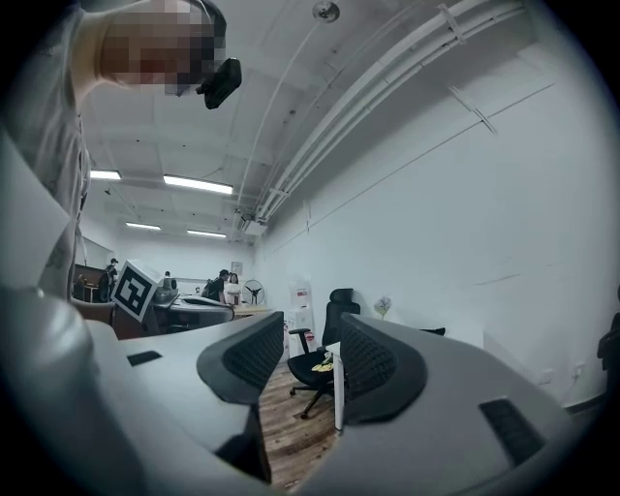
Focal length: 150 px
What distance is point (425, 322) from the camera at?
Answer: I'd estimate 34.0 in.
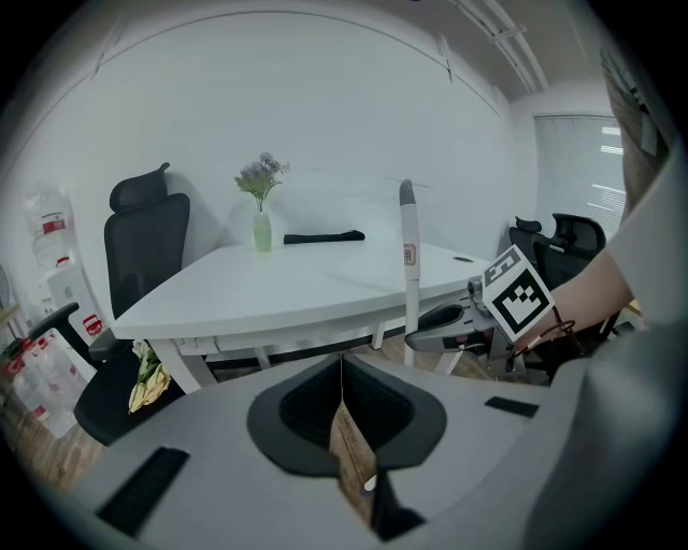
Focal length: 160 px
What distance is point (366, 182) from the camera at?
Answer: I'd estimate 29.1 in.
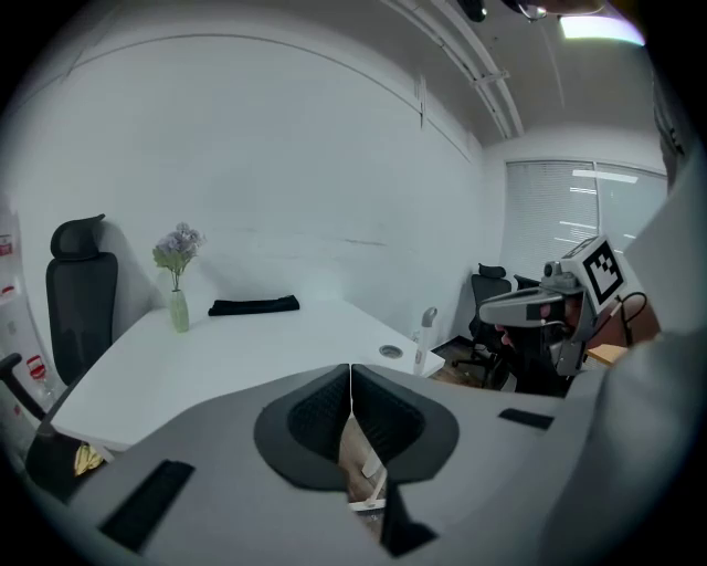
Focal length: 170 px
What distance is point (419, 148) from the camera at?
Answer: I'd estimate 37.6 in.
